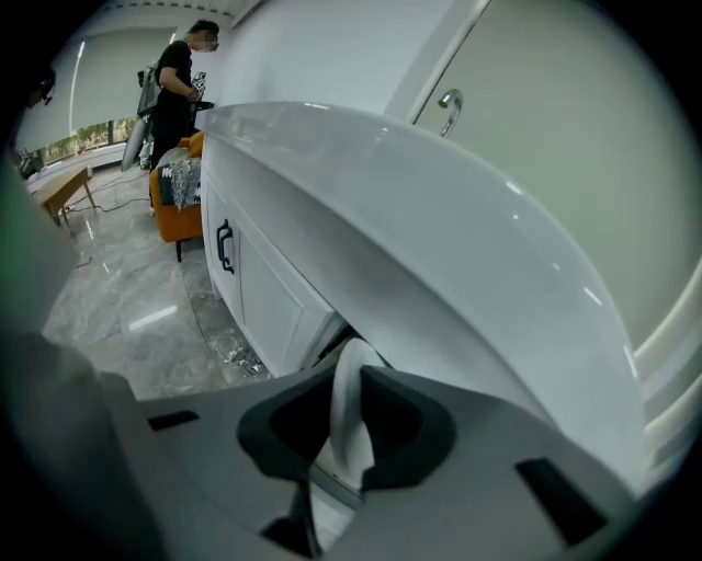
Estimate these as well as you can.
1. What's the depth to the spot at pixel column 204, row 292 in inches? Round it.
29 in
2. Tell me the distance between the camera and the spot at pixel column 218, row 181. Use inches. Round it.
11 in
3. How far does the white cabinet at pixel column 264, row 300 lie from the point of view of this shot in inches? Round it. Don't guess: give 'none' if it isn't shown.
11 in
